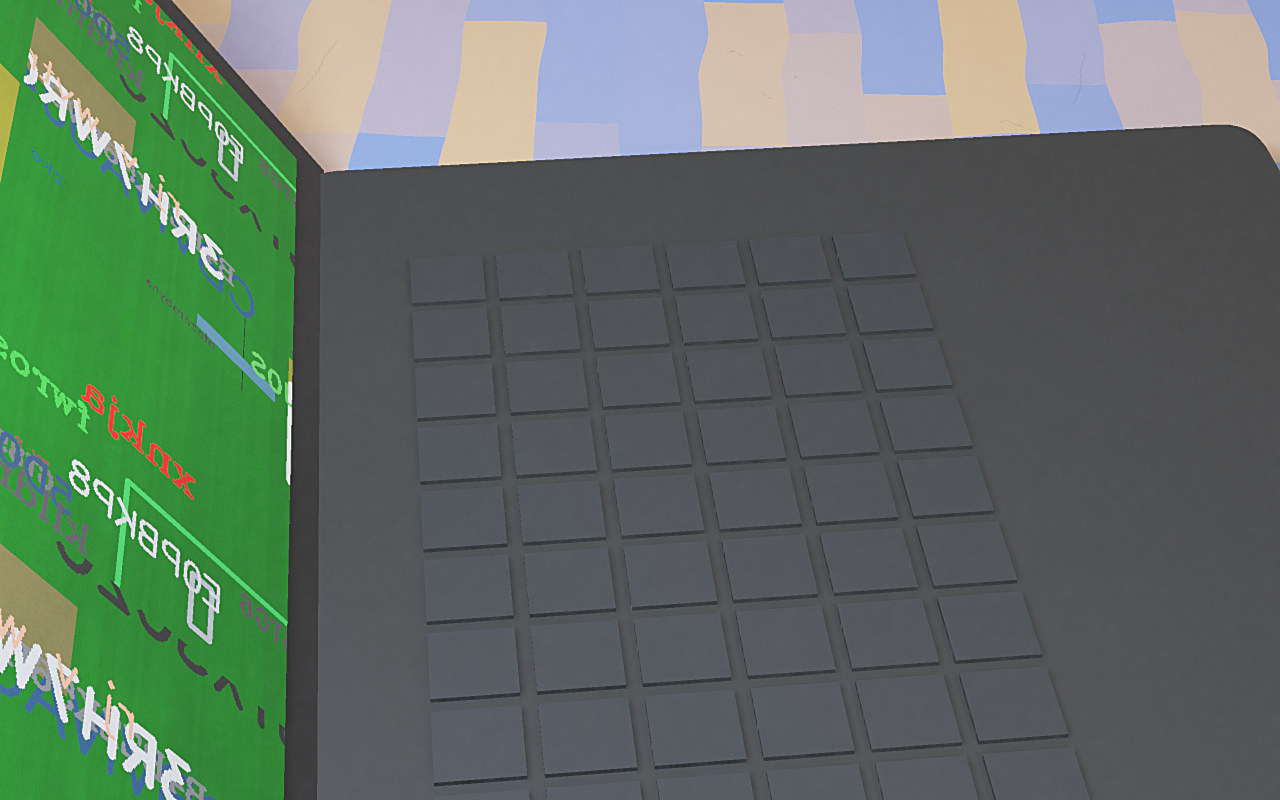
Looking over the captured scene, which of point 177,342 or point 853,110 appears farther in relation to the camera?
point 853,110

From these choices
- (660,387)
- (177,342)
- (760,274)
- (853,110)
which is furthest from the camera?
(853,110)

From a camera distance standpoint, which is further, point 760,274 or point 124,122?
point 760,274

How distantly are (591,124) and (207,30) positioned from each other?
112mm

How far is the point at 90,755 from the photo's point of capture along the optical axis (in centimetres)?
31.9

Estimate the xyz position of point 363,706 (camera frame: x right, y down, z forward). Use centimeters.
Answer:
(-4.9, 5.4, 38.9)

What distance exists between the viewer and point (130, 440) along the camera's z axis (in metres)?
0.373

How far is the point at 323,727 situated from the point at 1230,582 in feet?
0.562

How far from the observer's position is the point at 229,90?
0.486 metres

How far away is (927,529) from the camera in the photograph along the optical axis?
16.66 inches

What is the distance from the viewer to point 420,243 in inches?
19.41

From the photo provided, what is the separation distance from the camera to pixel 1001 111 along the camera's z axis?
1.830 ft

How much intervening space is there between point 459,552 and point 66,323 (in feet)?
0.290

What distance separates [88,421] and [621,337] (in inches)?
5.36

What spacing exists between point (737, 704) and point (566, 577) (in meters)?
0.044

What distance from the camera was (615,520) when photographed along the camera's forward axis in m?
0.426

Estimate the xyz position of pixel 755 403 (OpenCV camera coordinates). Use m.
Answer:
(0.024, 0.001, 0.452)

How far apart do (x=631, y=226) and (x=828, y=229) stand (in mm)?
45

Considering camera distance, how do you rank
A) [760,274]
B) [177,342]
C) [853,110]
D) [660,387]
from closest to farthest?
[177,342]
[660,387]
[760,274]
[853,110]

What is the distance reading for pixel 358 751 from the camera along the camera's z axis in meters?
0.381

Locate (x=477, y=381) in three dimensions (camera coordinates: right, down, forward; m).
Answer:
(-0.034, -0.004, 0.455)

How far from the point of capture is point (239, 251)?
1.477 feet

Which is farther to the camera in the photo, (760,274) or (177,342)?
(760,274)
